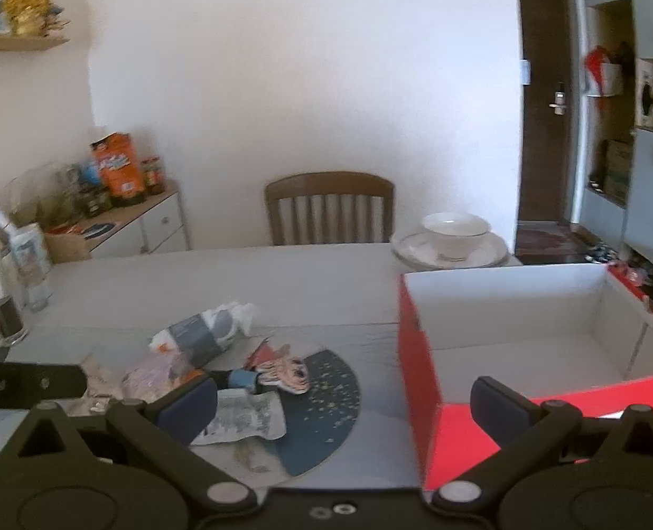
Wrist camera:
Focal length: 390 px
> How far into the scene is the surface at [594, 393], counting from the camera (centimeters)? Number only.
23
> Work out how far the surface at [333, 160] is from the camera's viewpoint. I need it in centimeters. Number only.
136
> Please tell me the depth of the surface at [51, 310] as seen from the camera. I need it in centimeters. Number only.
65
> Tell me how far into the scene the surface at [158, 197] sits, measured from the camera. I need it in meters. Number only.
1.33
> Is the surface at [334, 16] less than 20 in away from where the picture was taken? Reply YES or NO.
NO.
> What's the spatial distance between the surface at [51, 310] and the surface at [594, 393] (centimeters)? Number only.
86
